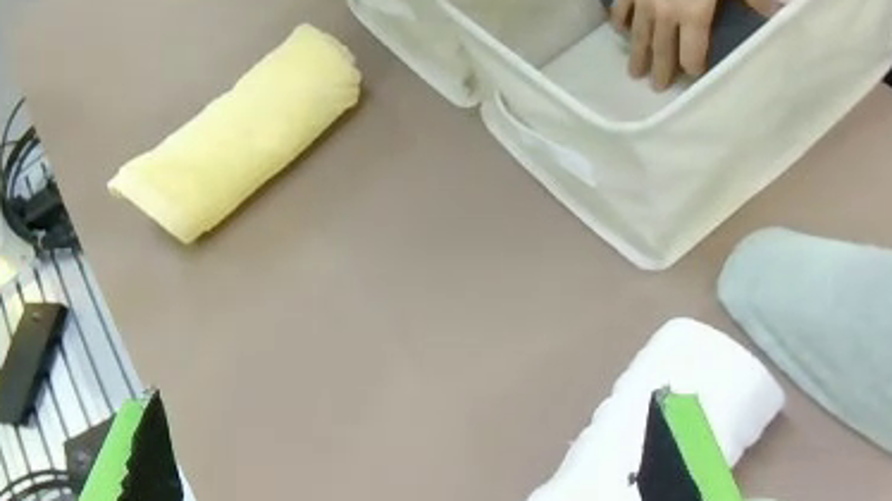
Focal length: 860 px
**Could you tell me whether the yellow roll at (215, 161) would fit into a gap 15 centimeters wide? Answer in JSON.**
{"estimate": true}

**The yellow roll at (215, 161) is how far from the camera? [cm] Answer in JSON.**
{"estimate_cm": 70.2}

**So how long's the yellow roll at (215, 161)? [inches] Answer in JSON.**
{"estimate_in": 8.5}

